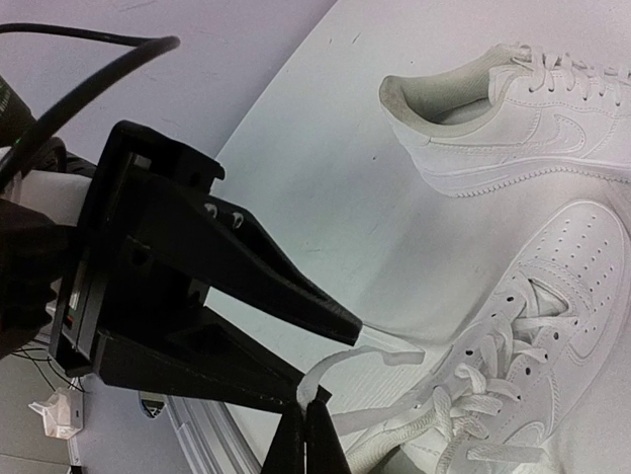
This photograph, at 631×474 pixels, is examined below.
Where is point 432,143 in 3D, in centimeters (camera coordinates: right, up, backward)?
(8.4, 6.7, -23.6)

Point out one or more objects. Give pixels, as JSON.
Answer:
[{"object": "white lace", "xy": [311, 382]}]

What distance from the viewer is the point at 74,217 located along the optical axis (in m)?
0.108

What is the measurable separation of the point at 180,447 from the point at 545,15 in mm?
701

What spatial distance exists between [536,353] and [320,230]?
0.893ft

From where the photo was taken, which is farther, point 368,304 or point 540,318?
point 368,304

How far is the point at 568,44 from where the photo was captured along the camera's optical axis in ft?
0.864

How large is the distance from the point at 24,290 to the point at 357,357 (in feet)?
0.897

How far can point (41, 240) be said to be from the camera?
0.065 metres

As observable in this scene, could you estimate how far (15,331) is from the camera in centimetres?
6.0

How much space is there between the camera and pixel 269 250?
13.9 cm

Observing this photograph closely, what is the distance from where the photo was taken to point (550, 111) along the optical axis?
0.576 ft

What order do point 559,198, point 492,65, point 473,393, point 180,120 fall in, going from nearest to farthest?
point 473,393
point 492,65
point 559,198
point 180,120

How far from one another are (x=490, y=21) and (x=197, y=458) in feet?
2.114

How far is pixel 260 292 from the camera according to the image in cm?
10.7

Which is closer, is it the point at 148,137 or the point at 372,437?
the point at 148,137

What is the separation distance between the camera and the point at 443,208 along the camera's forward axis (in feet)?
0.989

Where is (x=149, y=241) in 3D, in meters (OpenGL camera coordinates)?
(-0.050, -0.001, -0.097)
